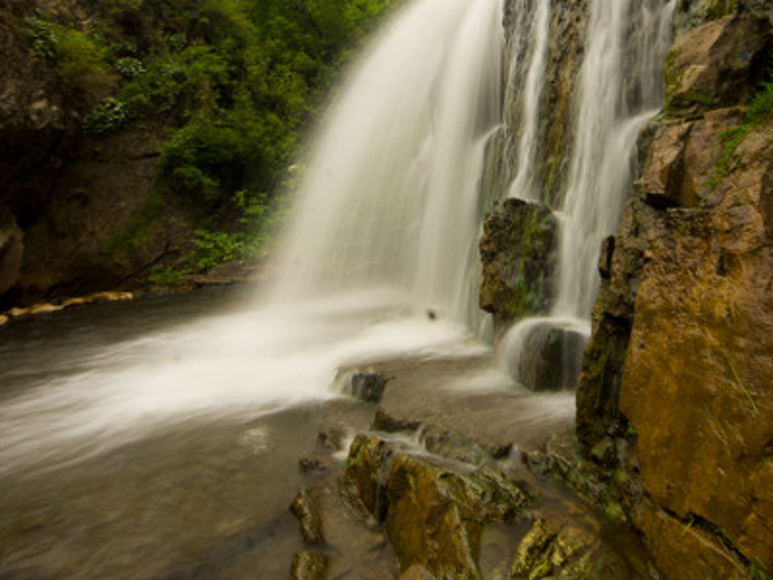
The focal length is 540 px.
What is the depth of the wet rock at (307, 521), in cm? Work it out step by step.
Opposite edges: (301, 489), (311, 545)
True span ≈ 37.4 cm
Span in pixels = √((311 − 301)² + (545 − 489)²) = 57 px
Depth = focal length × true span / span in pixels = 540 × 37.4 / 57 = 354.3 cm
